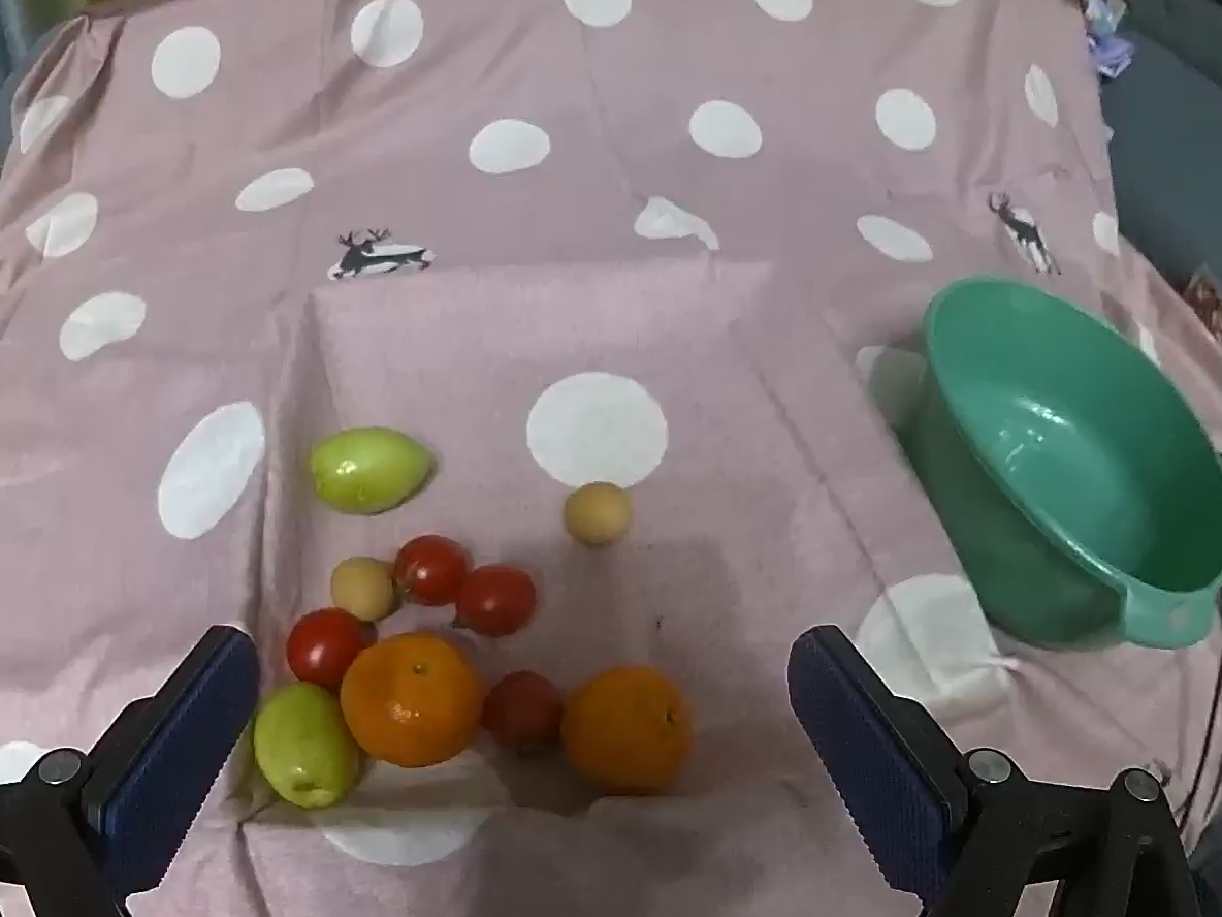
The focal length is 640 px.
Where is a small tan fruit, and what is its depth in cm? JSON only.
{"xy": [598, 511], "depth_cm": 25.1}
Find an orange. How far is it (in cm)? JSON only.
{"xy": [409, 697], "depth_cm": 18.0}
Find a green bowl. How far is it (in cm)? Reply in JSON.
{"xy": [1068, 502], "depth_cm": 26.1}
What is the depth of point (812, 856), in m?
0.16
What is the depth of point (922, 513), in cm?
22.8
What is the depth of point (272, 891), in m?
0.15
